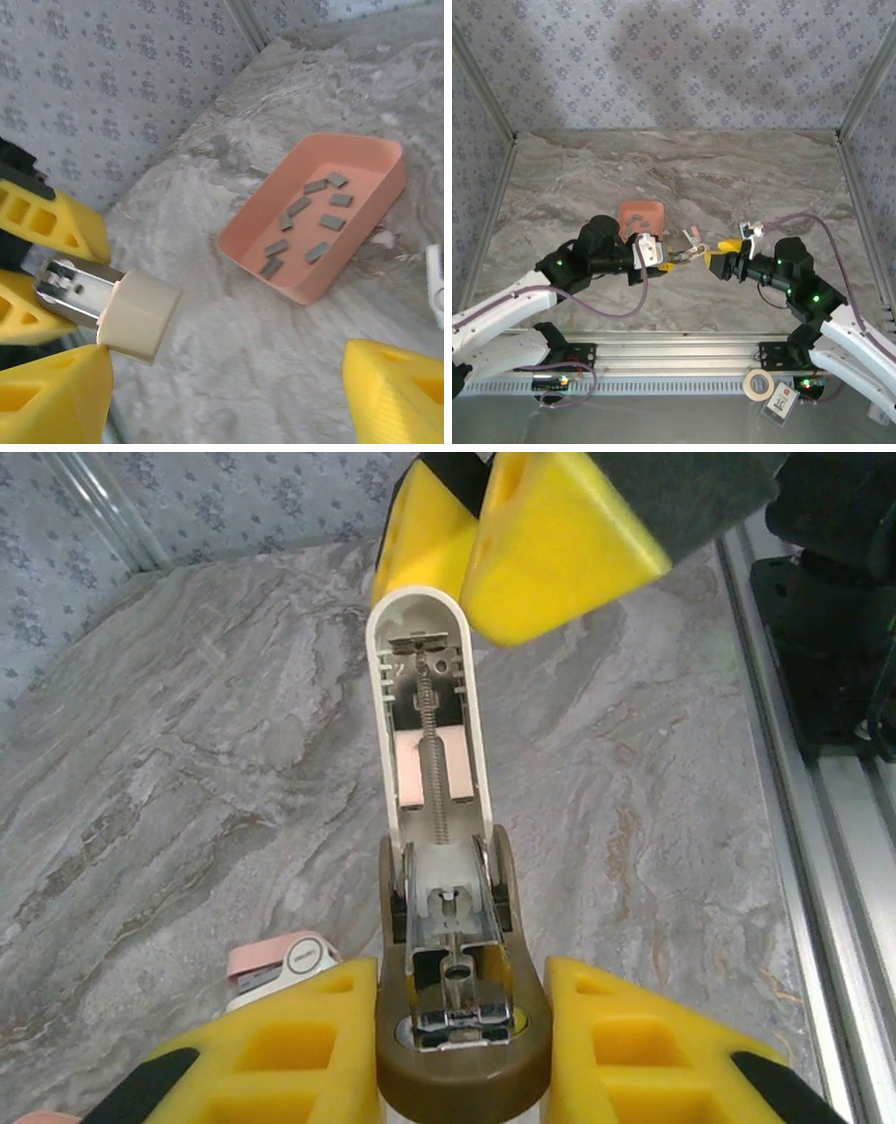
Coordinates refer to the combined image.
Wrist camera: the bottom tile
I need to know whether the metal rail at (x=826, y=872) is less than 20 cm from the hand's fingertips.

No

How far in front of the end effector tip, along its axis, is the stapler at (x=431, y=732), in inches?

1.6 in.

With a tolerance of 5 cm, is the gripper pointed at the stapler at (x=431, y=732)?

Yes

